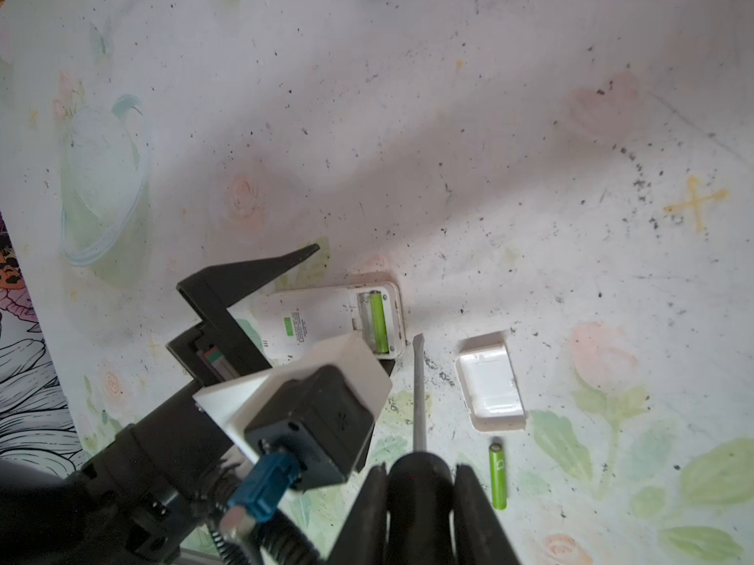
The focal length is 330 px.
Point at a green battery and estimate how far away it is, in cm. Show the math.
Pixel: (495, 451)
Endpoints: (496, 443), (499, 509)
Size in the image = sqrt((499 - 496)**2 + (509 - 443)**2) = 66 px
Physical size ~ 4.7 cm
Distance from the camera = focal length * physical size / size in the image = 330 * 4.7 / 66 = 23.5 cm
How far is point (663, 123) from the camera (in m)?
0.166
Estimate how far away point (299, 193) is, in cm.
26.9
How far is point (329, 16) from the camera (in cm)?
23.0
